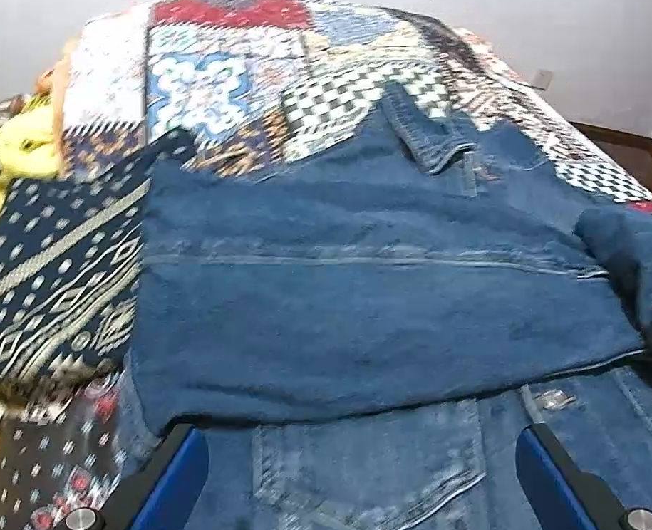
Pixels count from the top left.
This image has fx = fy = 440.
What depth does the camera see the dark patterned cloth at column 62, row 282 at? -> about 29.1cm
What depth does the camera see the blue denim jacket at column 361, row 296 at? -> about 26.0cm
What depth does the camera see point column 394, row 65 at? -> about 49.9cm
What depth does the camera see the patchwork bedspread at column 247, row 68 at? -> about 53.2cm
